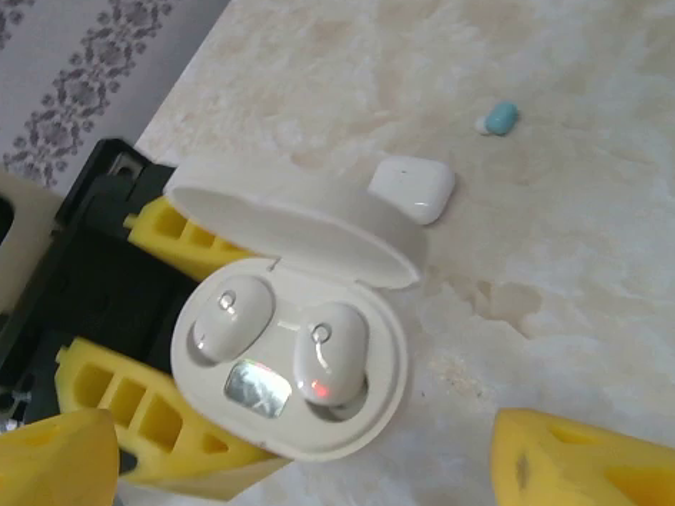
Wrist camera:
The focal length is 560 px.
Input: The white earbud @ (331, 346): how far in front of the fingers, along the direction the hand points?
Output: approximately 25 mm
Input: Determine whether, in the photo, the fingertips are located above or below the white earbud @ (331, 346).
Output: below
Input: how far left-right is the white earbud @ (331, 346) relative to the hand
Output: right: 6 mm
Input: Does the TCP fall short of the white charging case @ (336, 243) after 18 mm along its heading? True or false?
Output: true
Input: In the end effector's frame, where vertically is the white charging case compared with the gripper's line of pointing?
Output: up: 20 mm
